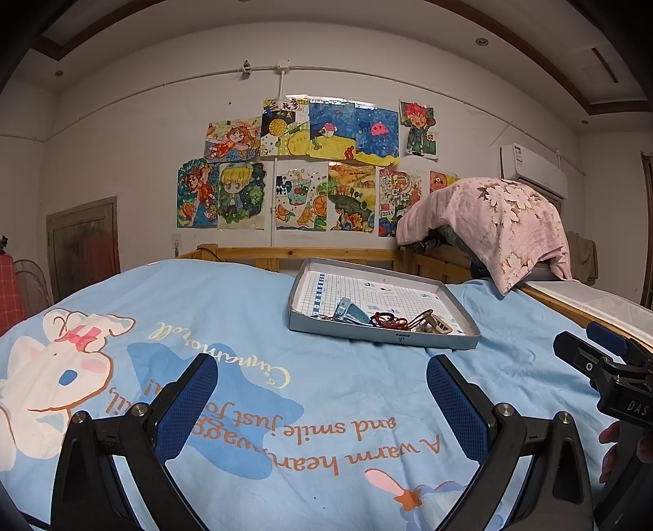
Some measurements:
Operator: How far into the scene is the point at <143, 208>, counting from the camera in meters? Return JSON.
Robot: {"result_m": 1.126}
Operator: Given the point at <504, 115> and the point at <180, 358>, return the one farther from the camera. Return JSON.
Robot: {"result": "point at <504, 115>"}
Operator: camera to the point at <416, 181> distance pls
(Unit: meters) Return JSON.
Robot: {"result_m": 1.259}
Operator: From where this photo was taken, how far away is the point at <318, 212> in meters? Return JSON.
Robot: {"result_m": 1.253}
Operator: How far is the point at <135, 147> from me, looking through this camera in meters? Return JSON.
Robot: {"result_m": 1.015}
Operator: What's the camera's distance to the point at <359, 106> in meters? Return JSON.
Robot: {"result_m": 1.120}
